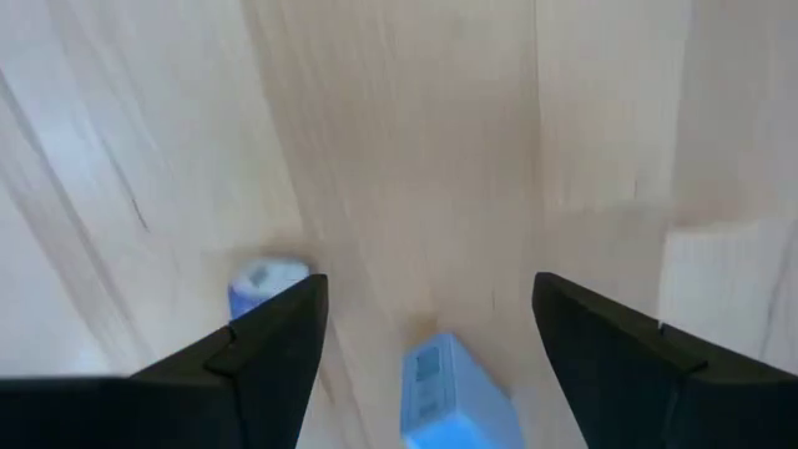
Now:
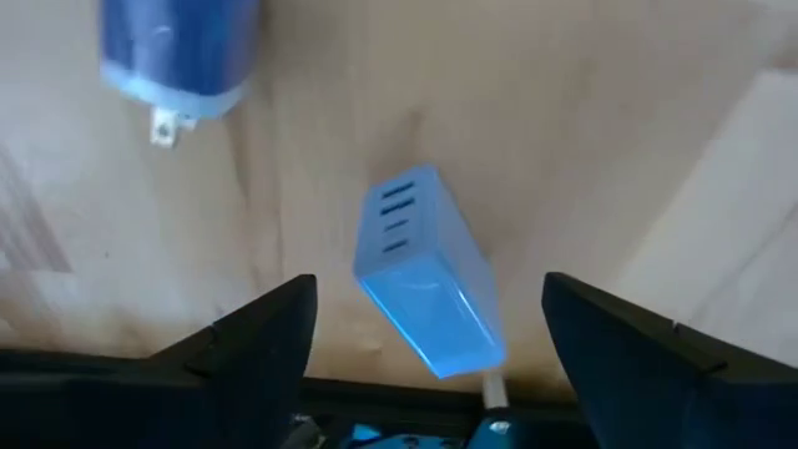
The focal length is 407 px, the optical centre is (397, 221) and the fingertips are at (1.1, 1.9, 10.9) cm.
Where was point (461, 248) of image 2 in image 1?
[484, 402]
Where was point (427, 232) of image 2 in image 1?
[452, 395]
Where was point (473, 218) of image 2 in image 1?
[493, 366]
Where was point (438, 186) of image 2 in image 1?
[457, 349]
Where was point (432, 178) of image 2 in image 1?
[451, 344]
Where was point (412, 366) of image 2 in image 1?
out of view
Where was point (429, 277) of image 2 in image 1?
[461, 435]
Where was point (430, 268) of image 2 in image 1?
[461, 426]
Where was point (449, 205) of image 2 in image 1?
[469, 363]
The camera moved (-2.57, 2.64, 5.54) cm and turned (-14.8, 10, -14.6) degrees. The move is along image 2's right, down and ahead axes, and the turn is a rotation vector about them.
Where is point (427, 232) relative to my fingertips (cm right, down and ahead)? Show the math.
Same point in image 1: (452, 395)
Lens distortion: small
With the camera's turn undone = (452, 395) rotated by (14.8, -10, 14.6) degrees = (350, 280)
Shift in x = 350 − 427 = -77 px
Pixels from centre = 350 − 397 = -47 px
Depth = (focal length × move right − pixels from centre × move ahead) / shift = (407 × (-2.57) − (-47) × 5.54) / (-77) = (-1045.99 − (-260.38)) / (-77) = -785.61 / (-77) = 10.2 cm
Right of the camera = (x − centre x) × depth / focal length = (427 − 397) × 10.2 / 407 = 0.8 cm
Down from the camera = (y − centre y) × depth / focal length = (232 − 221) × 10.2 / 407 = 0.3 cm
From the fingertips = (right, down, depth) − fingertips = (0.8, 0.3, 10.2) − (1.1, 1.9, 10.9) = (-0.3, -1.6, -0.7) cm
Is that point where the fingertips would close? maybe
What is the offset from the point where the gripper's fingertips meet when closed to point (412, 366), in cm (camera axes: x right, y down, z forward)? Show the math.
Same point in image 1: out of view, so can't triangulate
Depth ≈ 21.2 cm
Right of the camera = (x − centre x) × depth / focal length = (412 − 397) × 21.2 / 407 = 0.8 cm
Down from the camera = (y − centre y) × depth / focal length = (366 − 221) × 21.2 / 407 = 7.6 cm
From the fingertips = (right, down, depth) − fingertips = (0.8, 7.6, 21.2) − (1.1, 1.9, 10.9) = (-0.3, 5.7, 10.3) cm
Is that point where the fingertips would close? no
